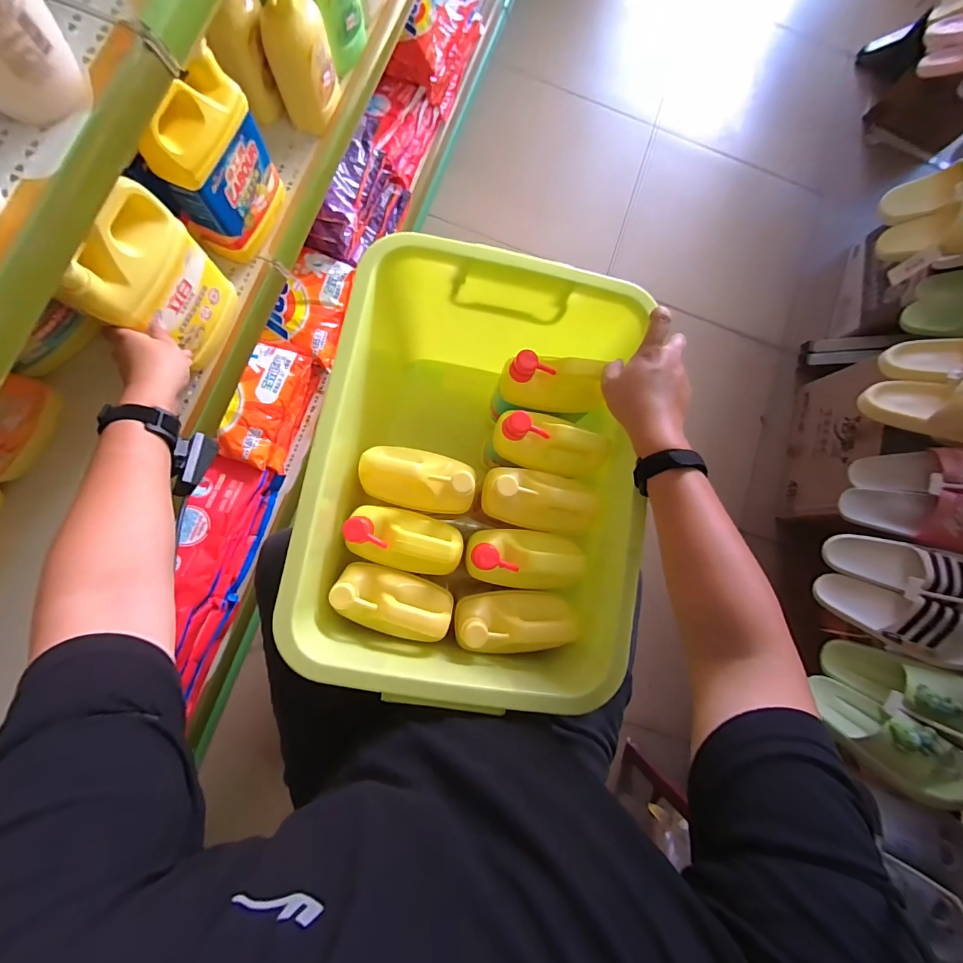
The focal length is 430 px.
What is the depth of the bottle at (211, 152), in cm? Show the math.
Edge pixels: (162, 99), (277, 221)
True size ≈ 22.6 cm
Apparent size = √((277 - 162)² + (221 - 99)²) = 168 px
Distance = focal length × true size / apparent size = 430 × 22.6 / 168 = 57.8 cm
